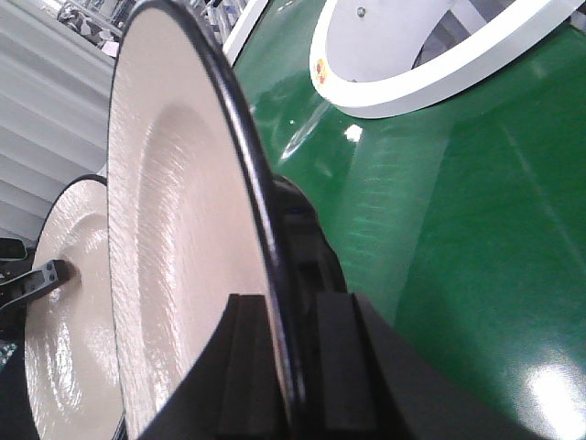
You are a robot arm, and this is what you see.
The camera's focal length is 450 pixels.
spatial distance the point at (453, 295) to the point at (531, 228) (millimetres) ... 87
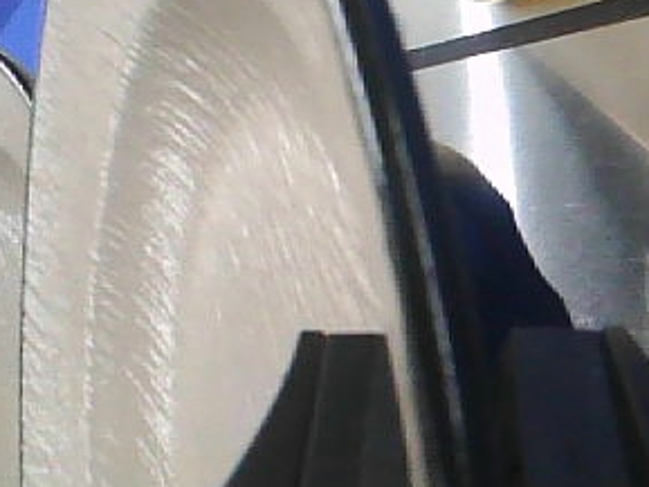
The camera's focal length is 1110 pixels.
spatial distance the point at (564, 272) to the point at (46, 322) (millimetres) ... 220
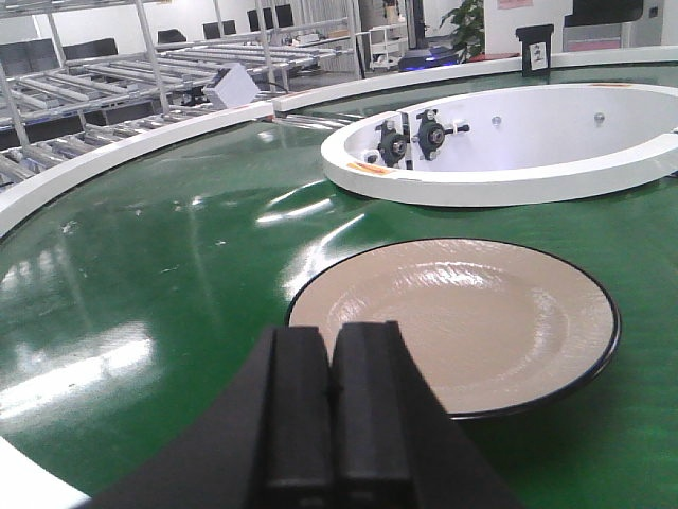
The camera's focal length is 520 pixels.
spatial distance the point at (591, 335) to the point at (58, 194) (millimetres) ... 920
